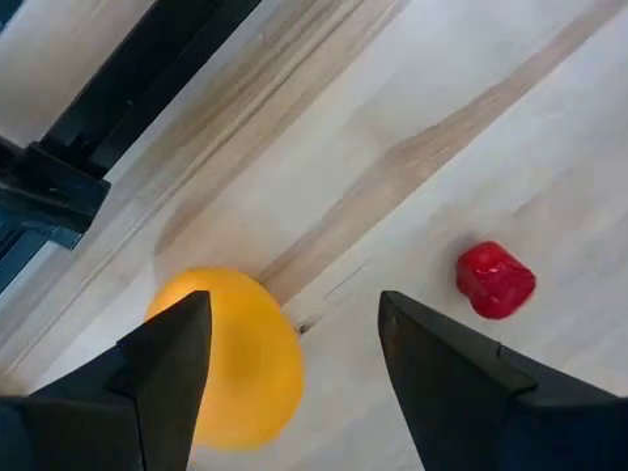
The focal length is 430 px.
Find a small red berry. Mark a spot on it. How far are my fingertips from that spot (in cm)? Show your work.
Where the fingertips would meet: pixel (301, 313), depth ~ 11.0 cm
Small red berry: pixel (495, 278), depth ~ 16.7 cm
Forward = object depth - fingertip depth = 16.7 - 11.0 = 5.7 cm
Right of the fingertips ~ 8.3 cm
Down from the fingertips ~ -0.4 cm
Distance = sqrt(forward**2 + right**2 + down**2) = sqrt(5.7**2 + 8.3**2 + (-0.4)**2) = 10.1 cm
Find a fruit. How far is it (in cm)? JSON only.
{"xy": [232, 353], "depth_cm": 14.2}
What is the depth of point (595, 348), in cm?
22.4
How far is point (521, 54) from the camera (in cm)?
14.4
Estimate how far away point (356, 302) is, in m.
0.18
